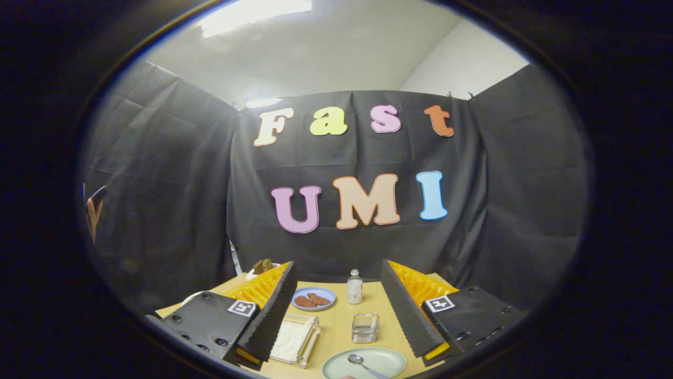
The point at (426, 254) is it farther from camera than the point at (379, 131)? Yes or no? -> no
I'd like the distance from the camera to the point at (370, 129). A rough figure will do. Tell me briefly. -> Estimated at 101 cm.
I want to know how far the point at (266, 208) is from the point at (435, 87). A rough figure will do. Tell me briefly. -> approx 221 cm
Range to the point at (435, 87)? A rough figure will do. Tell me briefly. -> The camera is 135 cm from the point at (435, 87).
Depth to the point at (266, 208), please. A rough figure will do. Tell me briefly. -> Its depth is about 103 cm.
